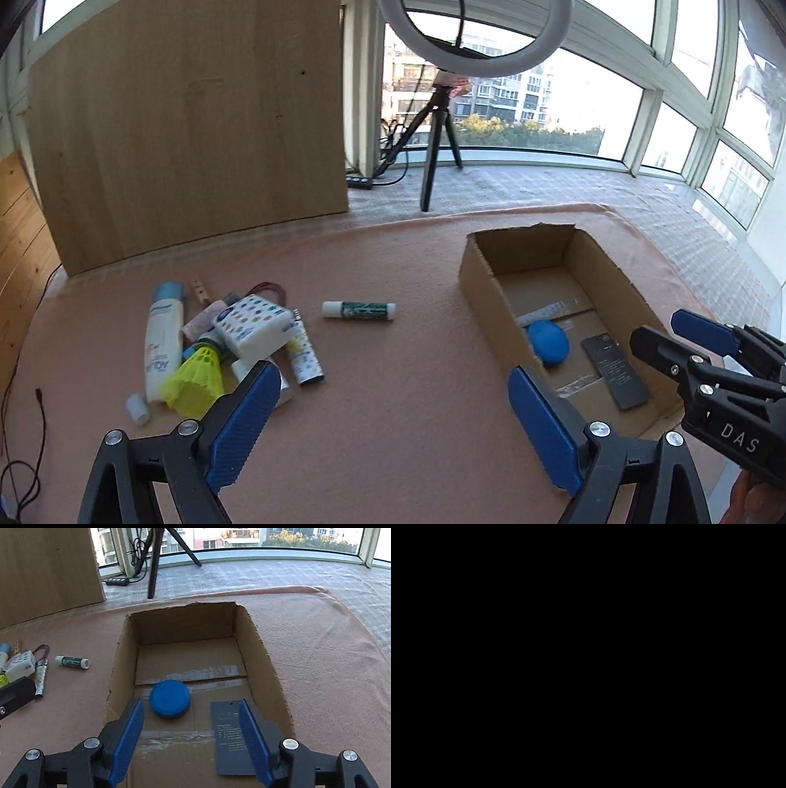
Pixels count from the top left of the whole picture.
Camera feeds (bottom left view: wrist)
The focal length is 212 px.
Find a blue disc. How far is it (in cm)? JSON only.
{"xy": [169, 698], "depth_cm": 24.8}
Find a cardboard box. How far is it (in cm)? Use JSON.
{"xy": [262, 646], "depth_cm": 23.5}
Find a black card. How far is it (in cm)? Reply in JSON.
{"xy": [229, 735], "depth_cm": 21.9}
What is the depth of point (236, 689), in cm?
26.5
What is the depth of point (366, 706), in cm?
21.9
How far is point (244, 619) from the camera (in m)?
0.285
